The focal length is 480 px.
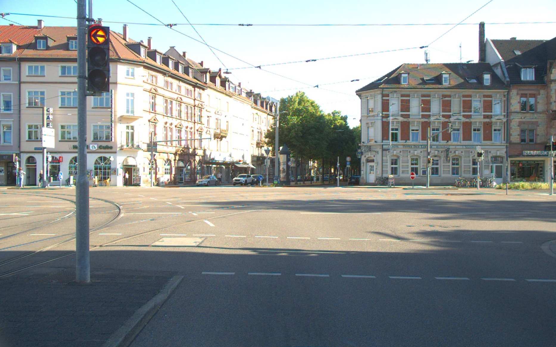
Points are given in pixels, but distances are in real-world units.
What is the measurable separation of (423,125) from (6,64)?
50286 mm

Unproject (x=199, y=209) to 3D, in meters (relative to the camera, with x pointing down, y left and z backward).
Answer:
(1.26, 2.94, -18.01)

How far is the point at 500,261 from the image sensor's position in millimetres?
8402

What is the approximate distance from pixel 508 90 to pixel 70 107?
173ft

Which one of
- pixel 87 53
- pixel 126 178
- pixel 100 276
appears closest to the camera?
pixel 87 53

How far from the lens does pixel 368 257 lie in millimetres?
8470

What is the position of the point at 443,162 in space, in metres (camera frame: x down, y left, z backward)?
(-1.21, -19.98, -57.90)

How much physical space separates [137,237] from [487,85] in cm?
5676

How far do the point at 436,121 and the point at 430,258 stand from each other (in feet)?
172

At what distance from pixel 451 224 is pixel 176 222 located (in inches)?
309

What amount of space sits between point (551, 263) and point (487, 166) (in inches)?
2120

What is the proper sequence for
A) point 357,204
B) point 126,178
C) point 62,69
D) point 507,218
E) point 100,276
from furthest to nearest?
point 62,69
point 126,178
point 357,204
point 507,218
point 100,276

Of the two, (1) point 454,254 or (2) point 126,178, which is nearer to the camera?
(1) point 454,254

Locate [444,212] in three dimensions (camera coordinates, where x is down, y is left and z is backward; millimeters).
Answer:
(1349, -6087, -17545)

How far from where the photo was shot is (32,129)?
188ft

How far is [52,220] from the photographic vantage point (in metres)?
13.7

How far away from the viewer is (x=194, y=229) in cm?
1178

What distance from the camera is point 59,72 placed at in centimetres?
5715

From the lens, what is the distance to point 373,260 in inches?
326

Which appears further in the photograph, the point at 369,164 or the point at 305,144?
the point at 305,144

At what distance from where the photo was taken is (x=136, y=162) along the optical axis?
5781 centimetres

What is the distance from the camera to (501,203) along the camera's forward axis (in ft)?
72.6

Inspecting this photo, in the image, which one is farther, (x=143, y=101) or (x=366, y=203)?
(x=143, y=101)
